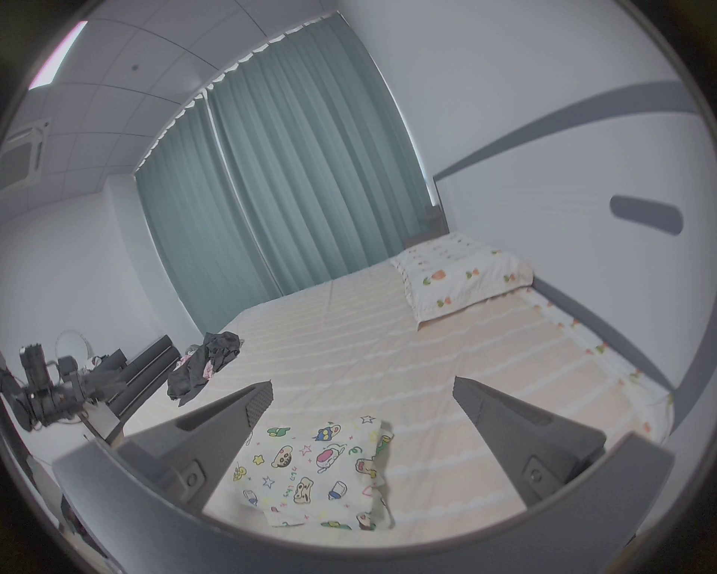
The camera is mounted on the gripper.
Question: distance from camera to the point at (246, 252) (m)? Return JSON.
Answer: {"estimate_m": 1.8}

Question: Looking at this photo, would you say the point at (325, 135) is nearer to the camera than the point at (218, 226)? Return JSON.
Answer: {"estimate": true}

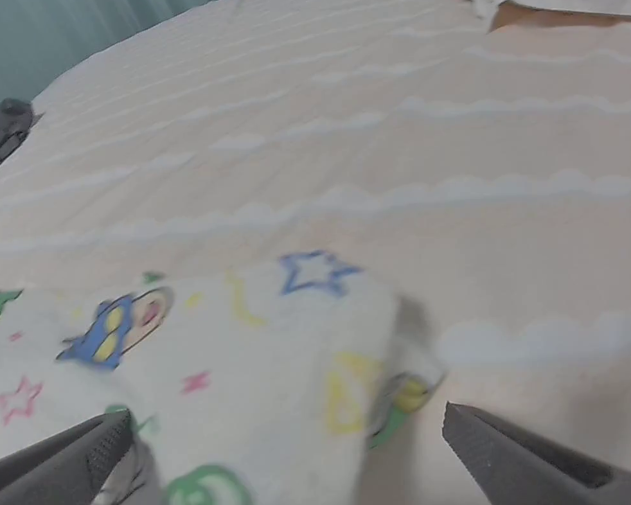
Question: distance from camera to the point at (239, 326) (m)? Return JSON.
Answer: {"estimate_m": 0.1}

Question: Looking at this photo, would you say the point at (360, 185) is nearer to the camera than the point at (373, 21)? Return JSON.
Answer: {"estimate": true}

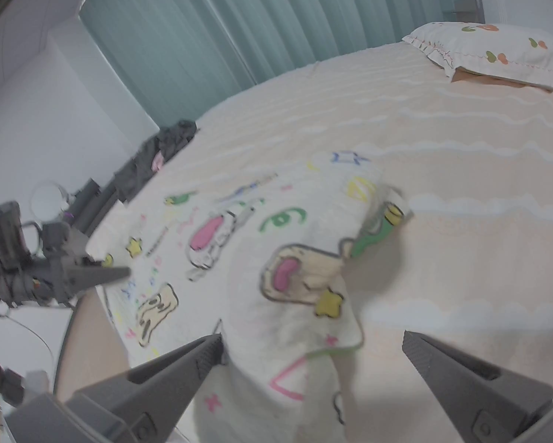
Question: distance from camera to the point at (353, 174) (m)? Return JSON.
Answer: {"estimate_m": 0.1}

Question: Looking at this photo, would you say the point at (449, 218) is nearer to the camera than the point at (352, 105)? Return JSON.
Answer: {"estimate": true}

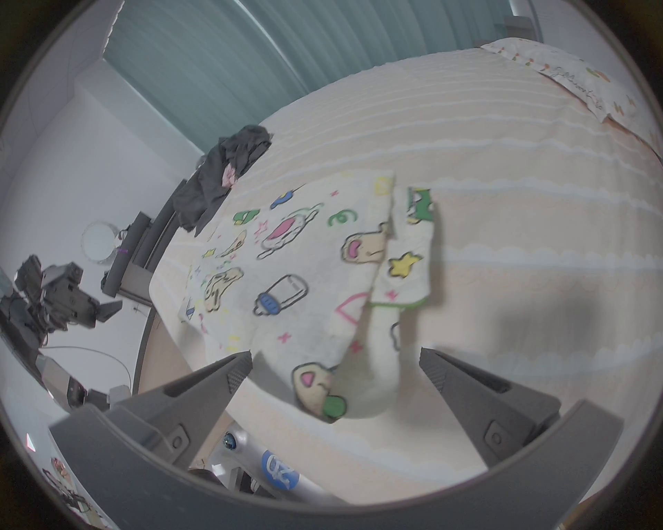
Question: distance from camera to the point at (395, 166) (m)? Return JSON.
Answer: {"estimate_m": 0.2}

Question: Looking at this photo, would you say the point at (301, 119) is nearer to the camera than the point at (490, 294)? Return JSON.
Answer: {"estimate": false}

